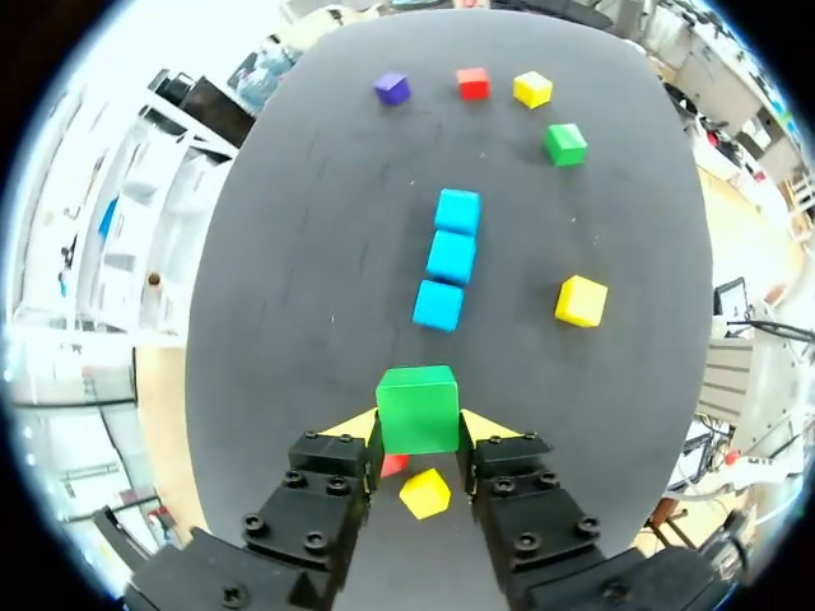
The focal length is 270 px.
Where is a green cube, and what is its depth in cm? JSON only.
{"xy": [417, 405], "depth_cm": 10.0}
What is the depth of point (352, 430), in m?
0.085
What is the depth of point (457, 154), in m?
0.231
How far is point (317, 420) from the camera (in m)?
0.239
